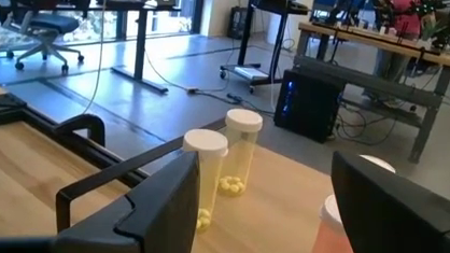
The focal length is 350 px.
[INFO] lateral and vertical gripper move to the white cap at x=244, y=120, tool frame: 0.6 cm to the left / 4.4 cm down
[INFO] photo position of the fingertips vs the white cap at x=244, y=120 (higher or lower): lower
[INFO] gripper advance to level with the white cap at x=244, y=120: 13.5 cm
